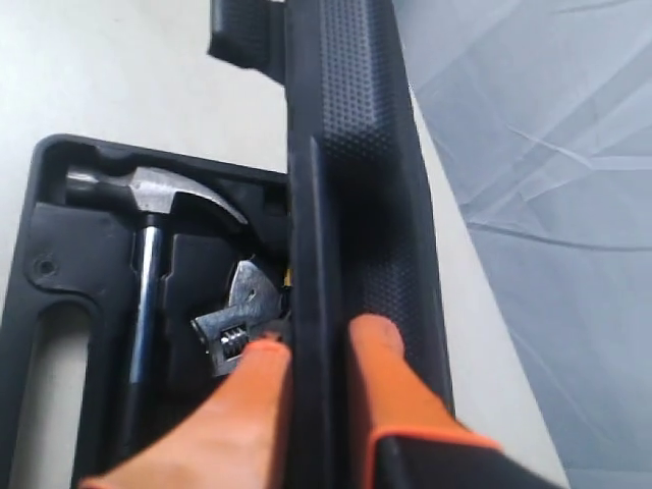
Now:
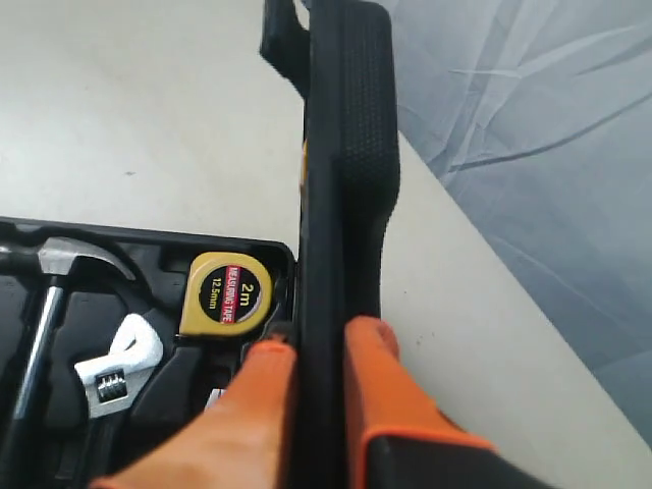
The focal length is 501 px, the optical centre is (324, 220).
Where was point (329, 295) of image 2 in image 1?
moved
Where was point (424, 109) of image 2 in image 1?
[461, 155]
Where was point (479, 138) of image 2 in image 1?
[515, 207]
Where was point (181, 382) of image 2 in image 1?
hidden
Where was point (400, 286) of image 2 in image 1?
hidden
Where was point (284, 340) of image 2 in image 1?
on the gripper
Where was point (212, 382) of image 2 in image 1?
hidden
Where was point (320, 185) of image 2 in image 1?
moved
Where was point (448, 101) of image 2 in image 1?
[494, 158]
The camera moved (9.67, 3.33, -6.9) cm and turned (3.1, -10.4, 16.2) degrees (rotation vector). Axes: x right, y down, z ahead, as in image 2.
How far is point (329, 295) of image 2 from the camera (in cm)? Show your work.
In image 1: it moved, so can't triangulate
Depth by eye ~ 10.8 cm
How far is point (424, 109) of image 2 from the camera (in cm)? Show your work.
In image 1: (461, 155)
Lens distortion: small
With the camera's turn undone = (461, 155) rotated by (-3.1, 10.4, -16.2) degrees = (540, 128)
Parallax in x = 540 - 424 = 116 px
Pixels from centre = 540 - 324 = 216 px
Depth = (focal length * move right - pixels from centre * move ahead) / parallax = (501 * 9.67 - 216 * (-6.9)) / 116 = (4844.67 - (-1490.4)) / 116 = 6335.07 / 116 = 54.6 cm
